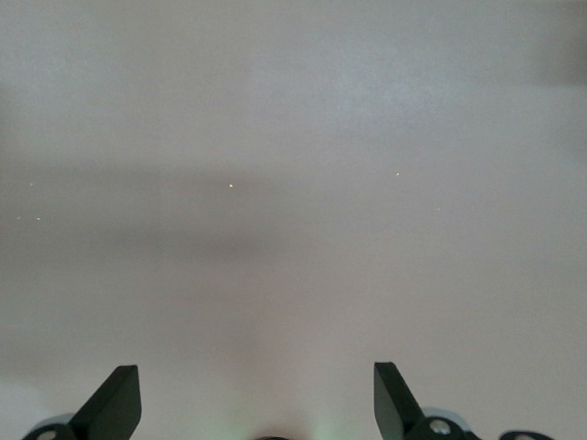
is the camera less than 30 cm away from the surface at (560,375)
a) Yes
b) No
b
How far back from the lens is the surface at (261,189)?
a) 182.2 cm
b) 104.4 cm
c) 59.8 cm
c
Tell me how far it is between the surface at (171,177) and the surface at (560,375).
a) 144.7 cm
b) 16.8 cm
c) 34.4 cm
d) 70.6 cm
d
